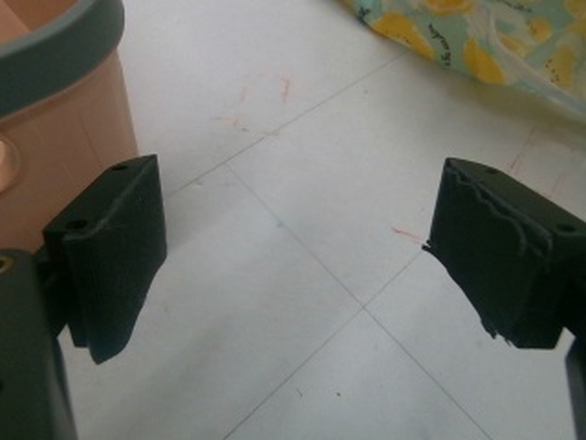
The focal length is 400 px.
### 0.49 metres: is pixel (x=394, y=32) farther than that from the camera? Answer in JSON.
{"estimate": false}

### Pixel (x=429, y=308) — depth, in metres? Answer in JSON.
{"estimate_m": 0.169}

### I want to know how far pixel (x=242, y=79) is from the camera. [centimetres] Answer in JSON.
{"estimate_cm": 22.3}

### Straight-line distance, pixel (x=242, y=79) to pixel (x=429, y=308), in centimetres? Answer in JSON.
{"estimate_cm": 15.4}

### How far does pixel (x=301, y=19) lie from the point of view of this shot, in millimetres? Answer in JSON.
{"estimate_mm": 259}

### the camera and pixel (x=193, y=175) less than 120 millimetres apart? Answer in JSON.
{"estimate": false}

